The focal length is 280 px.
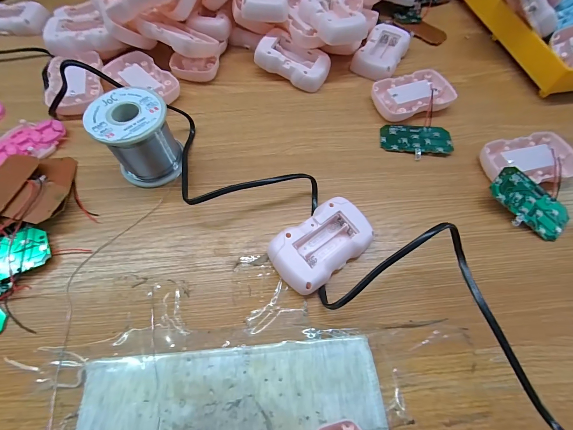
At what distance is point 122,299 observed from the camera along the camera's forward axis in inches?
8.66

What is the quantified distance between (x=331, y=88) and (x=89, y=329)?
0.339 meters

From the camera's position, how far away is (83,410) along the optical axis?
182 mm

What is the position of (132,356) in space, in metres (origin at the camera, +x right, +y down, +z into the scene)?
(-0.110, 0.101, 0.199)

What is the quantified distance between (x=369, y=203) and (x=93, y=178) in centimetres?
26.9

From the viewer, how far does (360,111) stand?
32.0 cm

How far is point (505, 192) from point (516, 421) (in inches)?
7.04

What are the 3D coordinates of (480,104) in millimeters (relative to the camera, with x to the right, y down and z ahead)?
(230, -130, 330)

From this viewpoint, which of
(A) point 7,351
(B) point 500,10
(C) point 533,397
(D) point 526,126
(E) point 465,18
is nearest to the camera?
(C) point 533,397

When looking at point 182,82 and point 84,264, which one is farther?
point 182,82

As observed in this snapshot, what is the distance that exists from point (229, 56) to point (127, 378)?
0.361 meters

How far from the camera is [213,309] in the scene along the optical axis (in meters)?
0.218

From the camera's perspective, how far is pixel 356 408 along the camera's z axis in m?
0.186

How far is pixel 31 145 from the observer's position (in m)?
0.278

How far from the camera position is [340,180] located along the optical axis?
27.5cm

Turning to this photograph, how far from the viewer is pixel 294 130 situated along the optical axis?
30.3 cm

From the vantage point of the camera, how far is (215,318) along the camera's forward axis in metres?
0.214

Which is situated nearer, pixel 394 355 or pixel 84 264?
pixel 394 355

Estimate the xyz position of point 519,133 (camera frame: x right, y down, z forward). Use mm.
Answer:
(253, -88, 301)

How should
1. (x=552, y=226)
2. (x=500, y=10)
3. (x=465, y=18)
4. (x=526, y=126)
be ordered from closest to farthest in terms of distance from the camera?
(x=552, y=226) < (x=526, y=126) < (x=500, y=10) < (x=465, y=18)

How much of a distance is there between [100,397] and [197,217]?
0.471ft

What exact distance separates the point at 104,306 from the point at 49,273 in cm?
6.0
